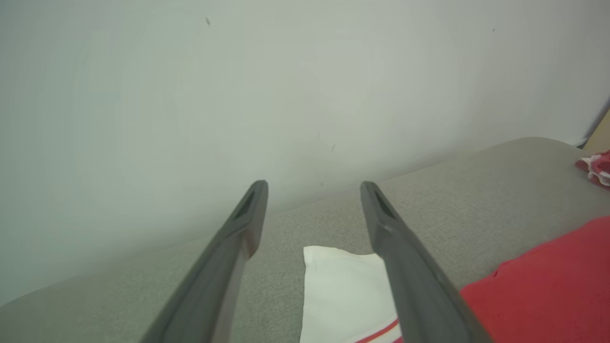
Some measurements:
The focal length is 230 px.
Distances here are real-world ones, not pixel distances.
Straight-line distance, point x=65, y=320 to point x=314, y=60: 0.478 metres.
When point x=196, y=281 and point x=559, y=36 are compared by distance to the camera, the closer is point x=196, y=281.
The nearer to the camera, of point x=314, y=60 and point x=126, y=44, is point x=126, y=44.
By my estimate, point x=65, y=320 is 0.223 metres from the camera.
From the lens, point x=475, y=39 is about 0.495 metres away.
